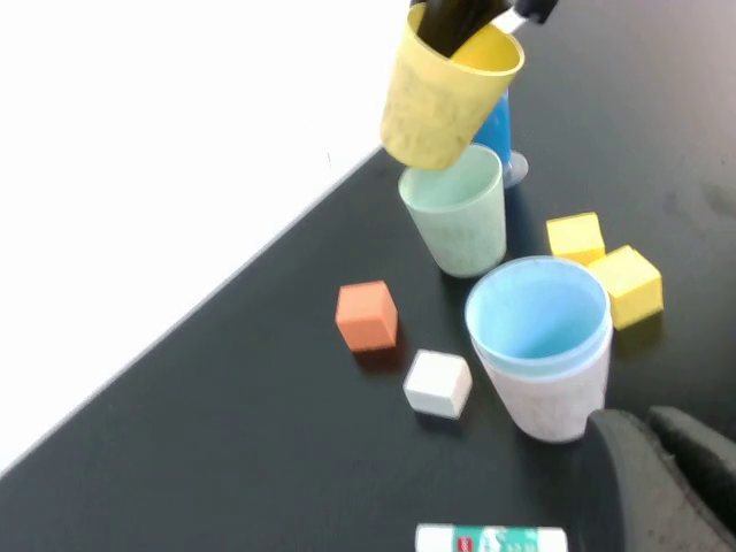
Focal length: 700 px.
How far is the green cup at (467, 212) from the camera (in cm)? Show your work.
Actual span ≈ 6.8 cm
Endpoints: (418, 231), (503, 199)
Apparent span = √((503 − 418)² + (231 − 199)²) = 91 px
Depth = focal length × actual span / apparent span = 700 × 6.8 / 91 = 52.3 cm
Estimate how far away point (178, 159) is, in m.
0.60
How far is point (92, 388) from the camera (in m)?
0.61
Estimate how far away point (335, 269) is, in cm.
63.4
